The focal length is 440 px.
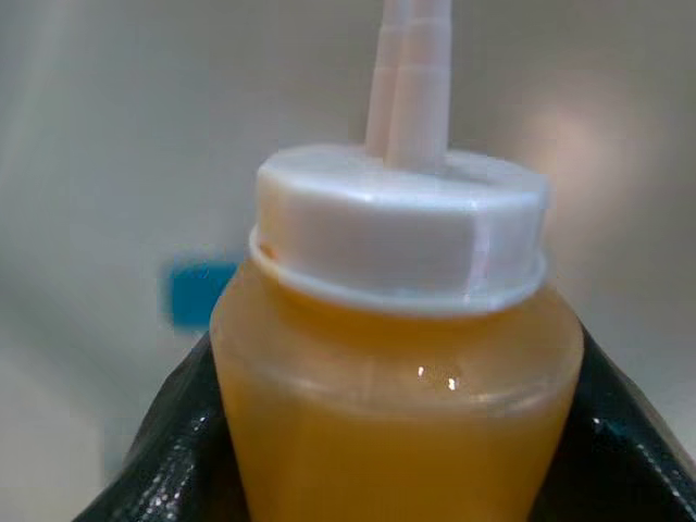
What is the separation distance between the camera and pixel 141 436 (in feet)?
0.19

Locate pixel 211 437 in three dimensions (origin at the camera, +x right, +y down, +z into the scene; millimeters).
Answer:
(-18, 24, 58)

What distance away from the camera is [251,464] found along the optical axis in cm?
6.1

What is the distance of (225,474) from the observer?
59 mm

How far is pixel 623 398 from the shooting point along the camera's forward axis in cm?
6.3

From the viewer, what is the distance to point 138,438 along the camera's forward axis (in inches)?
2.32

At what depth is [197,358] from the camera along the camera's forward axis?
0.224 ft

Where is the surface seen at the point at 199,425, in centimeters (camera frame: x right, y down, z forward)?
(-2.0, 2.2, 5.8)

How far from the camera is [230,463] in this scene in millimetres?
60

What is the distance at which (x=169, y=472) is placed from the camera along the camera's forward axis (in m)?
0.05

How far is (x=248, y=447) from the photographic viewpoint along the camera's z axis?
60 millimetres

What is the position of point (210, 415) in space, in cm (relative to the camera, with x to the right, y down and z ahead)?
(-1.9, 2.1, 6.0)
